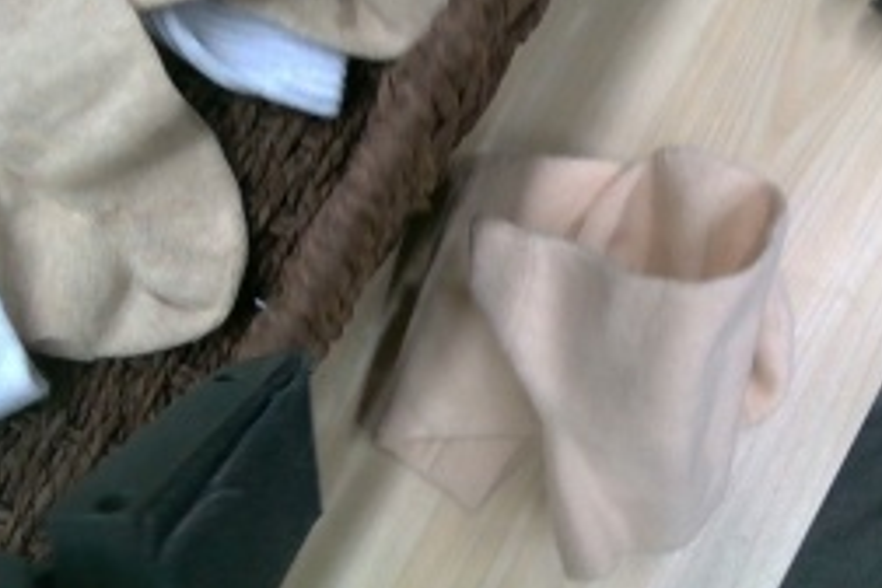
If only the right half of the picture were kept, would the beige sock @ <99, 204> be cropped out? Yes.
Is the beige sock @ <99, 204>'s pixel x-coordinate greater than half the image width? No.
